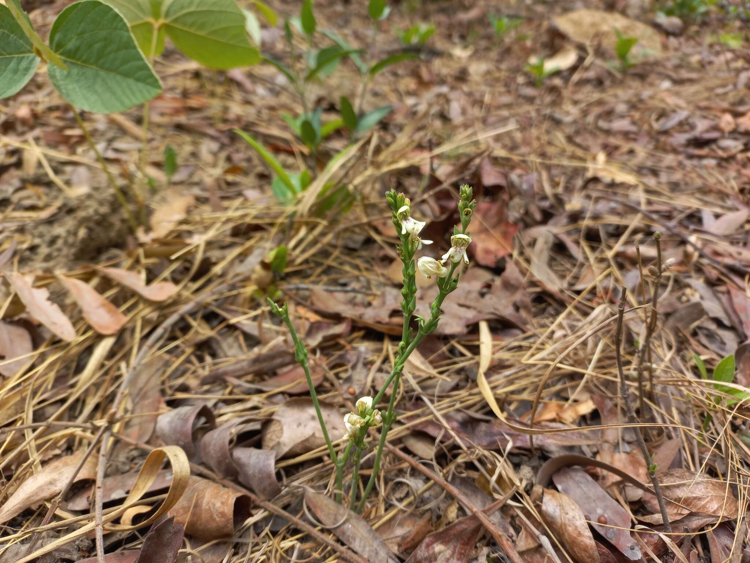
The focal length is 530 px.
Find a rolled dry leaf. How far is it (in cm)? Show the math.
Location: (210, 510)
Endpoints: (172, 507), (249, 512)
Size in the image = √((249 − 172)² + (512 − 507)²) = 77 px
True size ≈ 3.9 cm
Distance from the camera = focal length × true size / size in the image = 530 × 3.9 / 77 = 26.8 cm
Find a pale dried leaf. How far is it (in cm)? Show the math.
Location: (138, 285)
Endpoints: (101, 270), (173, 295)
Size in the image = √((173 − 101)² + (295 − 270)²) = 76 px
True size ≈ 5.5 cm
Distance from the camera = focal length × true size / size in the image = 530 × 5.5 / 76 = 38.4 cm
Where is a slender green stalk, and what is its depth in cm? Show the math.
Location: (106, 171)
Endpoints: (72, 105), (136, 230)
Size in the image = √((136 − 72)² + (230 − 105)²) = 140 px
True size ≈ 10.9 cm
Distance from the camera = focal length × true size / size in the image = 530 × 10.9 / 140 = 41.3 cm
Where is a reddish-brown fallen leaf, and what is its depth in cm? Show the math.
Location: (692, 496)
Endpoints: (643, 495), (736, 498)
Size in the image = √((736 − 643)² + (498 − 495)²) = 93 px
True size ≈ 4.7 cm
Distance from the camera = focal length × true size / size in the image = 530 × 4.7 / 93 = 26.8 cm
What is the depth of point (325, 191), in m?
0.444
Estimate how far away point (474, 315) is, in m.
0.364
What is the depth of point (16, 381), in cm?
32.7
